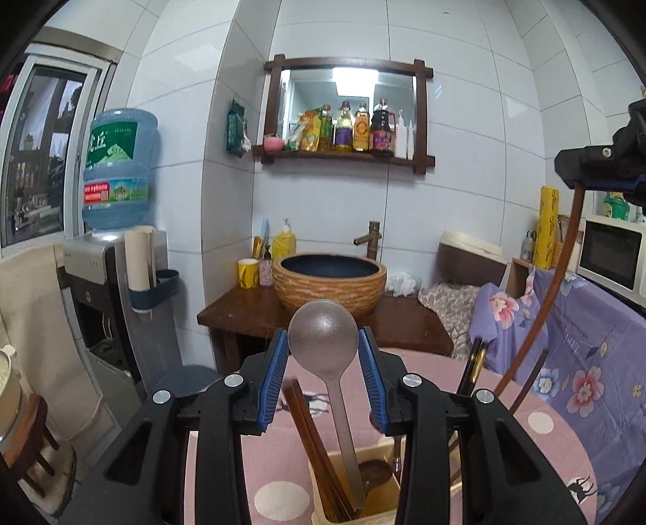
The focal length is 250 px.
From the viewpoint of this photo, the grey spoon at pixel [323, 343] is 11.3 cm away.
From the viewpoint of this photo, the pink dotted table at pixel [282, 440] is 31.7 cm away.
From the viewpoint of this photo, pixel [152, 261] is 56.2 cm away.
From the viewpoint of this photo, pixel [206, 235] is 73.7 cm away.
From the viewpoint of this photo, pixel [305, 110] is 94.4 cm away.
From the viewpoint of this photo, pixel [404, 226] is 101.5 cm away.
